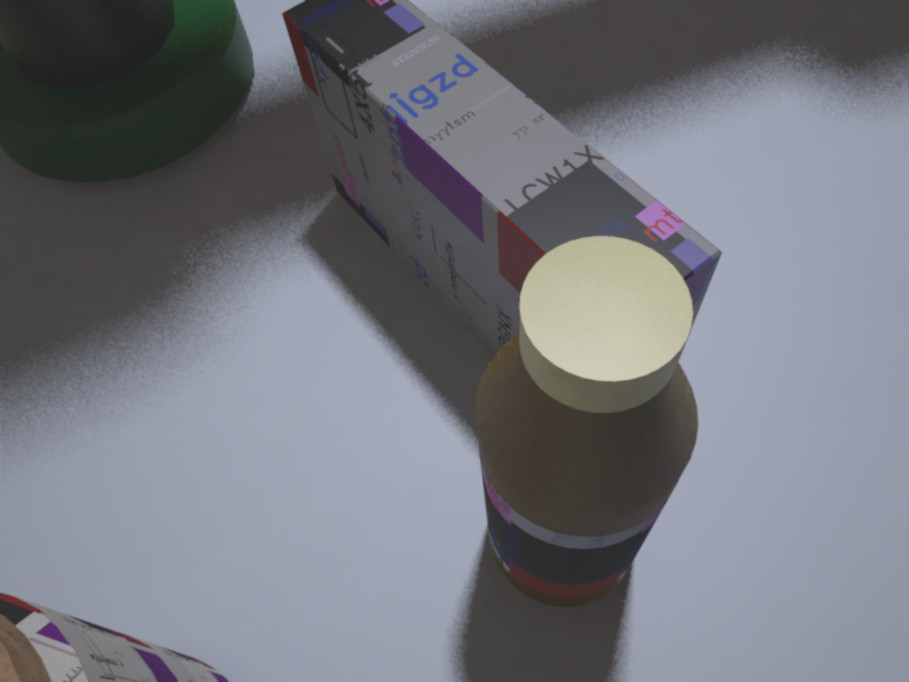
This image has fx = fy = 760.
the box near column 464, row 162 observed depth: 22 centimeters
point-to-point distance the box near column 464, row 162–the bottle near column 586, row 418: 11 centimeters
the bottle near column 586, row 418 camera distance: 14 centimeters
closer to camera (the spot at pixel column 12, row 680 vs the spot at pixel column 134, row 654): The spot at pixel column 12, row 680
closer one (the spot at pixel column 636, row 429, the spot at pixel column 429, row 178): The spot at pixel column 636, row 429
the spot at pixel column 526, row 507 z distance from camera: 17 centimeters
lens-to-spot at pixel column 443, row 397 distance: 29 centimeters
